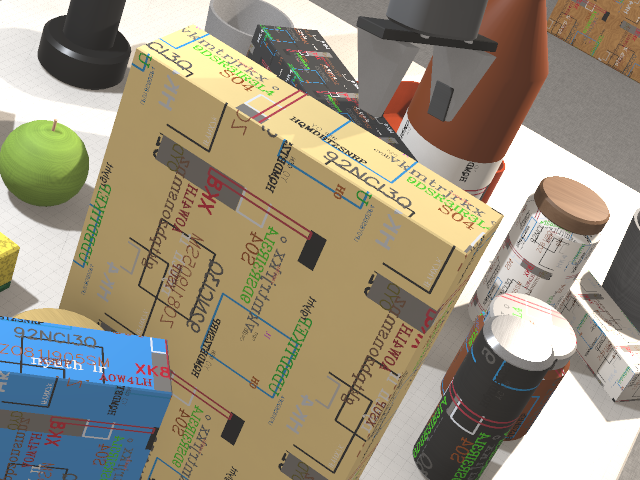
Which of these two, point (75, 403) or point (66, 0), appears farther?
point (66, 0)

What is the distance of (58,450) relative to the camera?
1.949 ft

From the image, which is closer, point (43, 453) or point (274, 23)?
point (43, 453)

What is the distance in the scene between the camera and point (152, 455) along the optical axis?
72.8cm

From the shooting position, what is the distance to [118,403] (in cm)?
58.0

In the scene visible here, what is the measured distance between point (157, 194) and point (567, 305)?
531 millimetres

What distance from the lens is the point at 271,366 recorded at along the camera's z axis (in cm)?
65.5

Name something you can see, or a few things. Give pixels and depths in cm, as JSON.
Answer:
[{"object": "jar", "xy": [545, 245], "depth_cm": 96.1}, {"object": "box", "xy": [267, 264], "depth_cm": 62.9}]

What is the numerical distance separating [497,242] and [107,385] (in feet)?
2.14

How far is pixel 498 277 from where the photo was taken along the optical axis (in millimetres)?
1000

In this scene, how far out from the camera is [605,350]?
1.03 metres

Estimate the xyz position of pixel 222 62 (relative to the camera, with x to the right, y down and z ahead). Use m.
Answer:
(-0.052, -0.095, 0.633)

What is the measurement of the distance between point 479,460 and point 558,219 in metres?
0.22

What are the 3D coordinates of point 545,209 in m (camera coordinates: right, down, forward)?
(0.182, -0.025, 0.955)

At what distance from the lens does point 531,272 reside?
0.98m

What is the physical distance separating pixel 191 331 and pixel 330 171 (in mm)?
144

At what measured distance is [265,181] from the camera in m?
0.61

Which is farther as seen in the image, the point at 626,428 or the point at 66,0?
the point at 66,0
